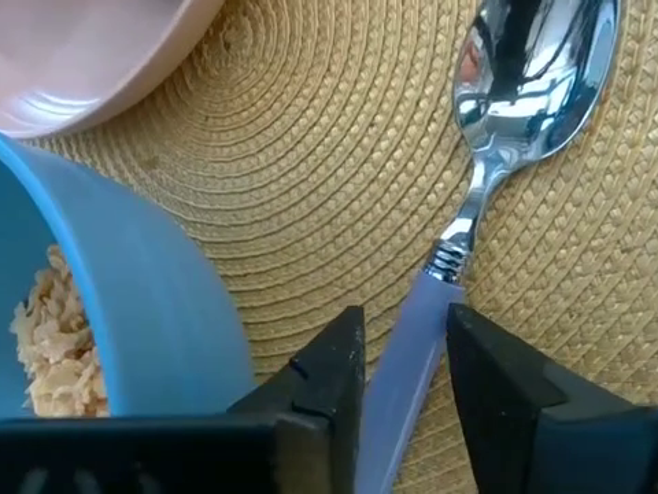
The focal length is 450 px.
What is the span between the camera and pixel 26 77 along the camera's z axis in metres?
0.20

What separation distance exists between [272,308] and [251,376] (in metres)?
0.03

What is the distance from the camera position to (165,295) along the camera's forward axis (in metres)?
0.09

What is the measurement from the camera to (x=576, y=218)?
99mm

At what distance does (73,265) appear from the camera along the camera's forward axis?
8.0 cm

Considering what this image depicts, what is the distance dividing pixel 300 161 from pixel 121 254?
0.06 metres

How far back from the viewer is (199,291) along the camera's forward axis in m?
0.11

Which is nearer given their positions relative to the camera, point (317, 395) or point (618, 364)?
point (317, 395)

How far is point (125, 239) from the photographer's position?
0.308ft

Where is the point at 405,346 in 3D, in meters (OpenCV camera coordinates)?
(0.019, 0.025, 0.110)

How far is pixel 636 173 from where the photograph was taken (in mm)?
93

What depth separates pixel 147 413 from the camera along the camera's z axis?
7.9cm

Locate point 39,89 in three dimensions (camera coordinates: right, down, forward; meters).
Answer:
(-0.119, -0.064, 0.191)

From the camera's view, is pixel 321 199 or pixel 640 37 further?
pixel 321 199

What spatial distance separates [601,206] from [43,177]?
0.12 metres

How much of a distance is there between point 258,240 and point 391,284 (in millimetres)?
48

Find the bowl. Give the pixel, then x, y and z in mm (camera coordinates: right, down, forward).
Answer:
(98, 273), at (-40, 5, 81)

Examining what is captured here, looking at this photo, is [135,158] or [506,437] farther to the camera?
[135,158]
